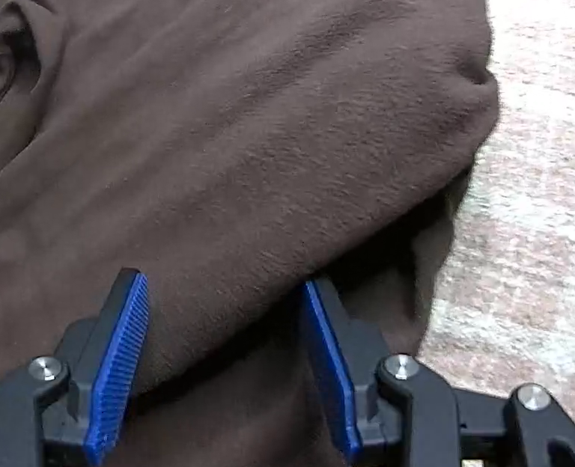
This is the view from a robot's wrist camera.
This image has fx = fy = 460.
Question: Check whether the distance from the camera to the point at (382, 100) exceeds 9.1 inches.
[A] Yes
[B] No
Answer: B

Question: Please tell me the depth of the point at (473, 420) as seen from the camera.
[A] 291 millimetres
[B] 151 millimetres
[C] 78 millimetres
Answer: C

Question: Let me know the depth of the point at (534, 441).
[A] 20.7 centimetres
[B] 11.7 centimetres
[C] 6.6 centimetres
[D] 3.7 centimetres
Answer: C

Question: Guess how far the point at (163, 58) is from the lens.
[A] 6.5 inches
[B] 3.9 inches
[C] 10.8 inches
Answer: A

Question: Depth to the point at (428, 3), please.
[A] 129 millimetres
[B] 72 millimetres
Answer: A

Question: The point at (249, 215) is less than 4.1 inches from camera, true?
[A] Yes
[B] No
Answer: B

